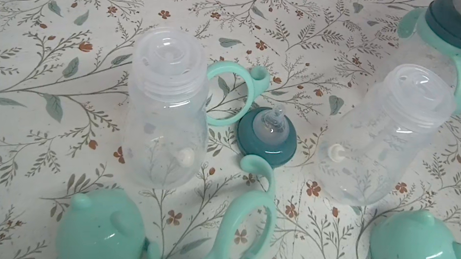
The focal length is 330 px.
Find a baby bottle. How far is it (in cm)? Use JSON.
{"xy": [369, 146], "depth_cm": 27.6}
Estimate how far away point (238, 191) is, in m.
0.318
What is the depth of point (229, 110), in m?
0.374
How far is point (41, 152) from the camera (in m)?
0.307
